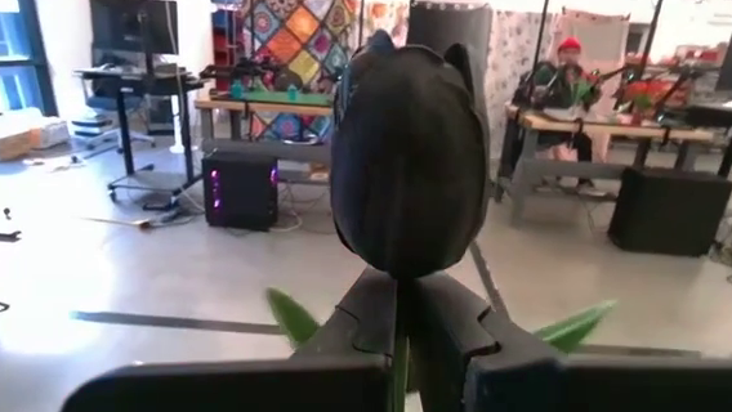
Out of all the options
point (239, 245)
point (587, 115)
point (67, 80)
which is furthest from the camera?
point (67, 80)

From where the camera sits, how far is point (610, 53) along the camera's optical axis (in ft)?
12.396

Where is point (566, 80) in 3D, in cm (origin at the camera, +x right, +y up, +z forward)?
(155.7, 97.7, 321.8)

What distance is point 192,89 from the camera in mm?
3166

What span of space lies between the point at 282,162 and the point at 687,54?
11.900ft

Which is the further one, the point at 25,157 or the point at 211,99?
the point at 25,157

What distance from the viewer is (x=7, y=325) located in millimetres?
1925

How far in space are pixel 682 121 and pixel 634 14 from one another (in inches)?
46.97

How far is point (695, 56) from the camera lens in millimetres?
3523

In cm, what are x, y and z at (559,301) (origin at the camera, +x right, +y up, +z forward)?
(111.4, -55.1, 239.0)

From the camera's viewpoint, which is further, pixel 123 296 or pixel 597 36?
pixel 597 36

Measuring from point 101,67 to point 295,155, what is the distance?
1737 mm

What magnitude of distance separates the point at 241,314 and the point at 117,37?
2392 mm

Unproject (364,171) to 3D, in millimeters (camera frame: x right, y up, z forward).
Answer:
(0, 7, 85)

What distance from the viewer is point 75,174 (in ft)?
12.607

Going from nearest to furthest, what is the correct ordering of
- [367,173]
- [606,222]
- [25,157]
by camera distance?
1. [367,173]
2. [606,222]
3. [25,157]

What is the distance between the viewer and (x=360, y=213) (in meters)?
0.088

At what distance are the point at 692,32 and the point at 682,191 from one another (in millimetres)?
1955

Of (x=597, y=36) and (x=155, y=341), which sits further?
(x=597, y=36)

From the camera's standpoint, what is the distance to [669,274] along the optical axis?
8.963ft

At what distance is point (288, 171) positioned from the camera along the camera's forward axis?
3.165 metres

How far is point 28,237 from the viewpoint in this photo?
275.0cm

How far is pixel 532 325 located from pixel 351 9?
4175 mm
